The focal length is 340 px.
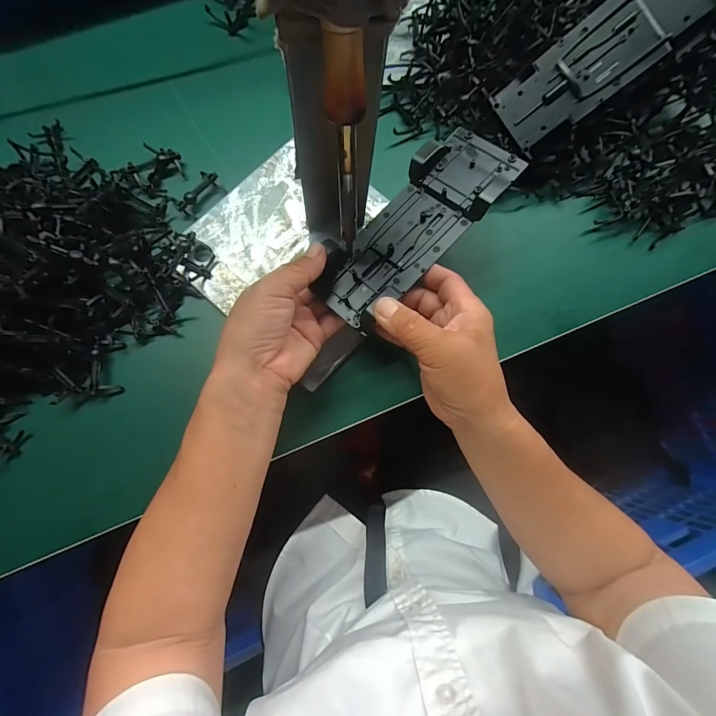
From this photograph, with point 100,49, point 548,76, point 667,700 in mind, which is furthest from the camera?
point 100,49

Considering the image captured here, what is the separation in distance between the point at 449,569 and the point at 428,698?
0.649ft

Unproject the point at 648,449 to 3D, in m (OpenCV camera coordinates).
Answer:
(0.757, 0.238, 0.894)

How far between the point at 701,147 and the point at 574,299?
0.208 m

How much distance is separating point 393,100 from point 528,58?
13.5 centimetres

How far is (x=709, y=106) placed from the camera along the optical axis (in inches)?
15.68

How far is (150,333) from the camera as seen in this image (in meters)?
0.314

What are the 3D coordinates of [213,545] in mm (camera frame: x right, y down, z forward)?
(-98, 127, 232)

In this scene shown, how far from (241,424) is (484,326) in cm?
17.7

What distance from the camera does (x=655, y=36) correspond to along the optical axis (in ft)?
0.971

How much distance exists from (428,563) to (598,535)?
200mm

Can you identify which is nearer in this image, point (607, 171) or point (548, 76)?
point (548, 76)

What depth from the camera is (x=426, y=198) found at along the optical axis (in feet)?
0.957

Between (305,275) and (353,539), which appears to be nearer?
(305,275)

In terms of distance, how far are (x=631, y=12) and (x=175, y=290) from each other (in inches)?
18.51

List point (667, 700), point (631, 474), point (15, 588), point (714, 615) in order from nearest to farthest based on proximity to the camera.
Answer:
point (667, 700)
point (714, 615)
point (15, 588)
point (631, 474)

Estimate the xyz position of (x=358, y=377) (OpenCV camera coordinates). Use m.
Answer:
(0.001, 0.018, 0.323)

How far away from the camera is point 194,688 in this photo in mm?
205

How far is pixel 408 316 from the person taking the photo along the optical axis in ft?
0.756

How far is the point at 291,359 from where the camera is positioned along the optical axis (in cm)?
24.9

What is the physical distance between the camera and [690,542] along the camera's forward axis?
2.258ft

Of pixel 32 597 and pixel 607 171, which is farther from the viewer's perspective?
pixel 32 597

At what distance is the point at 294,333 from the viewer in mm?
273
